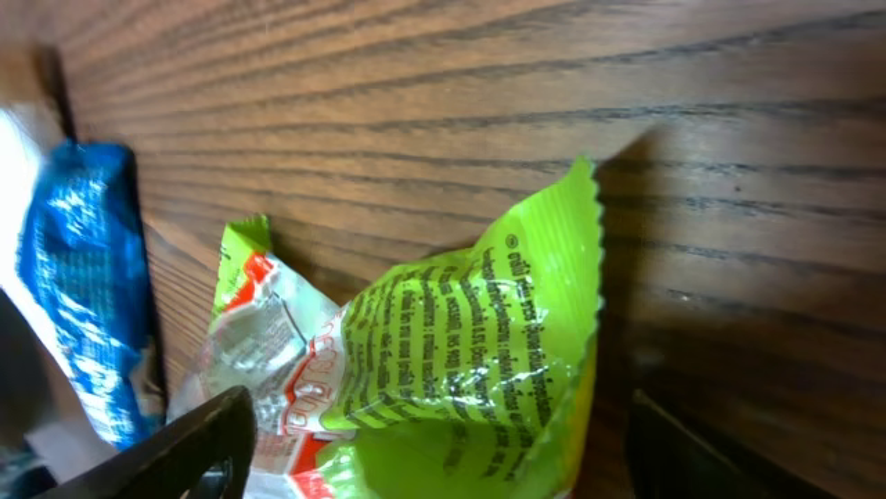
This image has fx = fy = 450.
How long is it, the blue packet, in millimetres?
163 millimeters

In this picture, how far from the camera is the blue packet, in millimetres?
213 millimeters

